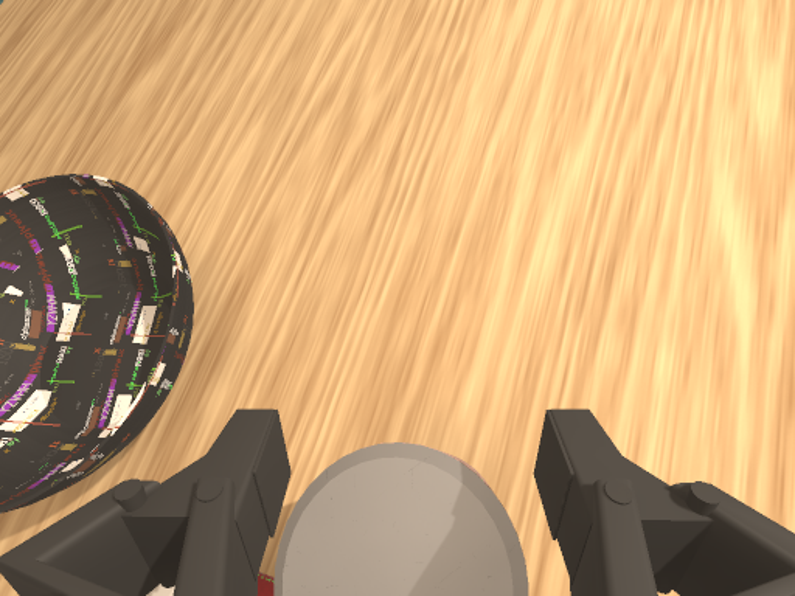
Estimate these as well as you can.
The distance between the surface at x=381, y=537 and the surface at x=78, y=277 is 284 millimetres.
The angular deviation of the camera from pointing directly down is 22°.
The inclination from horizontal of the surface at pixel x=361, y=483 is 0°.
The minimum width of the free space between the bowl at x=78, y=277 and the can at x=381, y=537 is 102 millimetres.
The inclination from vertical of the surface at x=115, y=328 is 90°.
